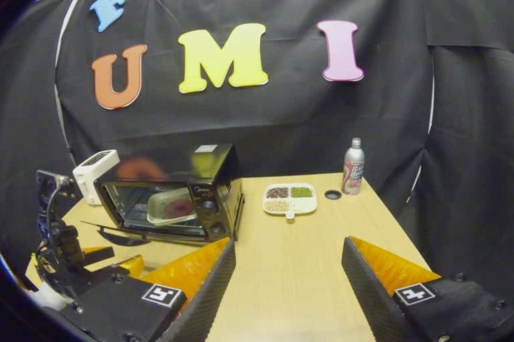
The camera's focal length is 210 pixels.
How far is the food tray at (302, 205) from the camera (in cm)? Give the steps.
Physical size ≈ 15.8 cm
Edge pixels: (262, 199), (316, 197)
Size in the image = √((316 − 262)² + (199 − 197)²) = 54 px
Depth = focal length × physical size ÷ size in the image = 210 × 15.8 ÷ 54 = 61.4 cm
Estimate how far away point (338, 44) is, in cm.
66.8
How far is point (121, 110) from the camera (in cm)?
69.0
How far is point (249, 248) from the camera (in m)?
0.444
